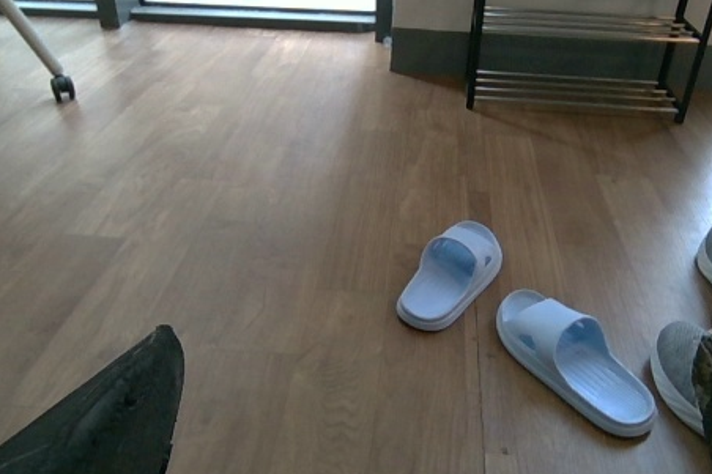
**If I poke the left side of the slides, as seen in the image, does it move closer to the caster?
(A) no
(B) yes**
(A) no

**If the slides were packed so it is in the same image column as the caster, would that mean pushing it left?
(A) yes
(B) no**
(A) yes

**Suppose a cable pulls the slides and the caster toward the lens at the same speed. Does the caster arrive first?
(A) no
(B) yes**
(A) no

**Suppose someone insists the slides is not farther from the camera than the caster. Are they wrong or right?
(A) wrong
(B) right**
(B) right

